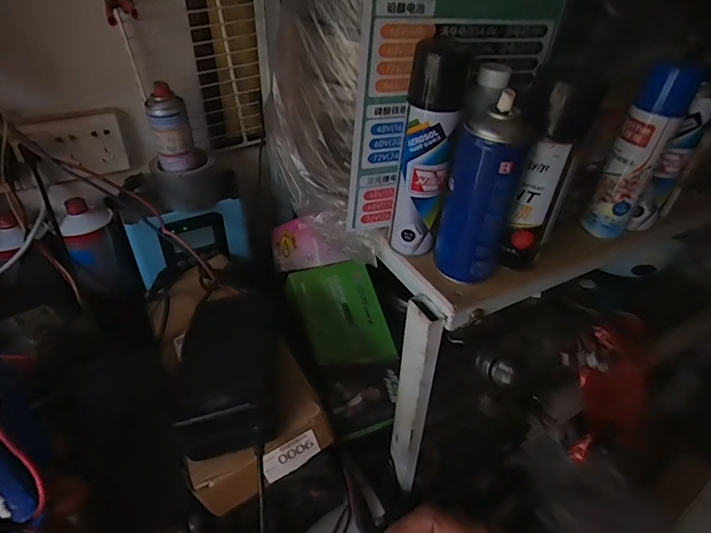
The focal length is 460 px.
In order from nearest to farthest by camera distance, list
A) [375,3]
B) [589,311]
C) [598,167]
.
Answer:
1. [375,3]
2. [598,167]
3. [589,311]

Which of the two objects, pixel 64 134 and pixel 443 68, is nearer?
pixel 443 68

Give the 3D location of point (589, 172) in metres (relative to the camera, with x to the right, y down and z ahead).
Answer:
(0.275, -0.110, 0.544)

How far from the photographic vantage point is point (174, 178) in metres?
0.669

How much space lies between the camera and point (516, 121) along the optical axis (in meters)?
0.401

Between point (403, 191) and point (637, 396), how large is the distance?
28.41 inches

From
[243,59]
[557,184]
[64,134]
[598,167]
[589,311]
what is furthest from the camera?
[589,311]

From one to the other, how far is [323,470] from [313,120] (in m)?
0.404

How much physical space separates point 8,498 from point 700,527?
183.2cm

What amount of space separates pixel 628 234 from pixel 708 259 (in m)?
0.525

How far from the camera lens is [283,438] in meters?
0.444

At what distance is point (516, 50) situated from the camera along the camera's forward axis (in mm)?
472

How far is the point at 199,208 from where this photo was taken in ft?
2.337

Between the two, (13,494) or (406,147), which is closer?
(13,494)

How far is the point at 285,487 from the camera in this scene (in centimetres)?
52.5

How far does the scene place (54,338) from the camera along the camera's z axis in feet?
1.895

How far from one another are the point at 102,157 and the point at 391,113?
0.471m

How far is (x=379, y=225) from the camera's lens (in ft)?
1.736

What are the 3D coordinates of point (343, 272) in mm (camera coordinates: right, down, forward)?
(-18, 9, 688)

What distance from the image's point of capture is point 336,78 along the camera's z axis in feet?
1.546

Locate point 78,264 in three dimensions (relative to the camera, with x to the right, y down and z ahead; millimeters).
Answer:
(-404, -3, 674)

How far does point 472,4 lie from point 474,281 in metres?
0.262

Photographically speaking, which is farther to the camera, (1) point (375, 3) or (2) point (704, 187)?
(2) point (704, 187)
